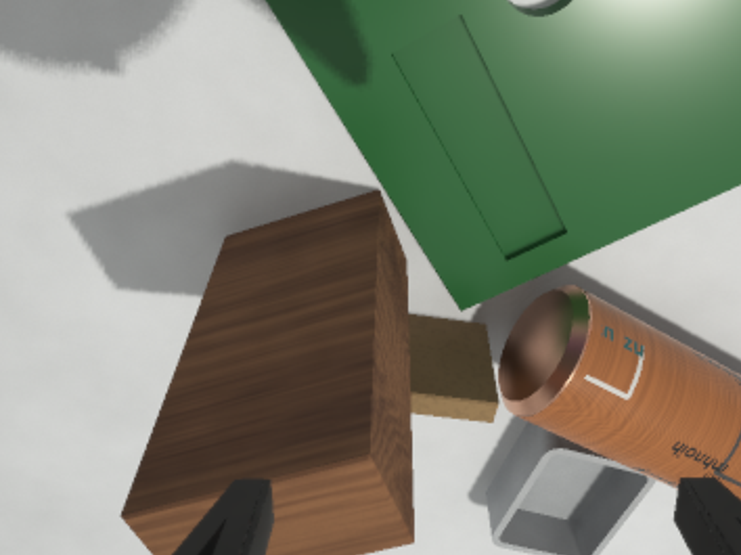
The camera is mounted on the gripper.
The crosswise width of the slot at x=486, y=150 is 24 mm.
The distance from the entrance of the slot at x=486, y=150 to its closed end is 3 mm.
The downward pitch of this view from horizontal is 57°.
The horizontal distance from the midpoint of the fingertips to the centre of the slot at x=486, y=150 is 20 mm.
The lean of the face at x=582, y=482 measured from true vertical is 90°.
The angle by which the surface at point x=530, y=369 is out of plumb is 0°.
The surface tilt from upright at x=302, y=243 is 0°.
